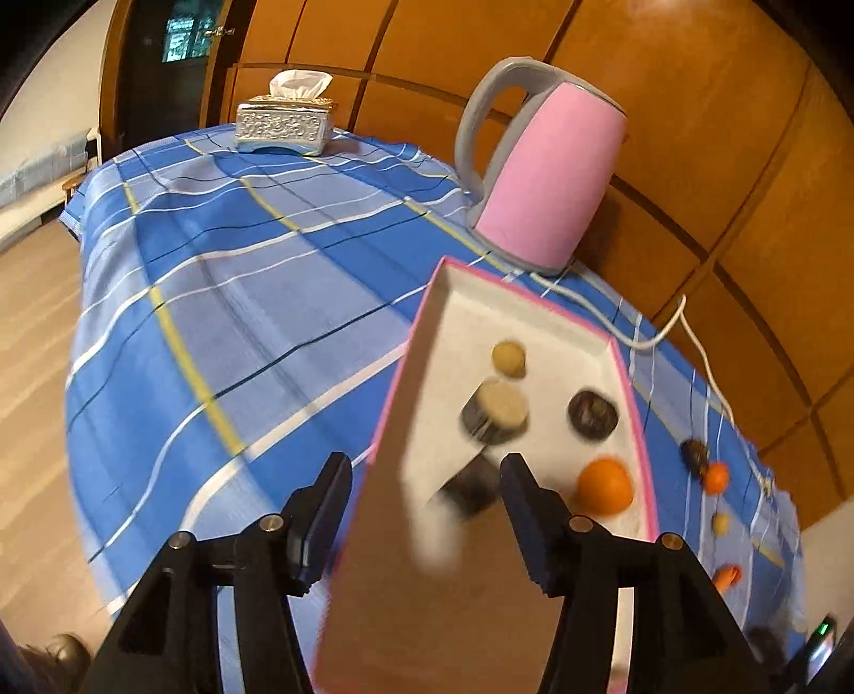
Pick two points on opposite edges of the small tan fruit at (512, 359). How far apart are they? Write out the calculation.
True span ≈ 2.5 cm
Opposite edges: (491, 359), (526, 359)
Apparent span = 526 - 491 = 35 px
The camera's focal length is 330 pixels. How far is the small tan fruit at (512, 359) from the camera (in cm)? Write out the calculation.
Depth = focal length * true span / apparent span = 330 * 2.5 / 35 = 23.6 cm
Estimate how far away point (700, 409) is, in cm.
35.4
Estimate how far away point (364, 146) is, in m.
0.538
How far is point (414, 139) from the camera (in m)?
0.556
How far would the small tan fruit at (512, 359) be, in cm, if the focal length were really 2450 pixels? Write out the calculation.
Depth = focal length * true span / apparent span = 2450 * 2.5 / 35 = 175.0 cm
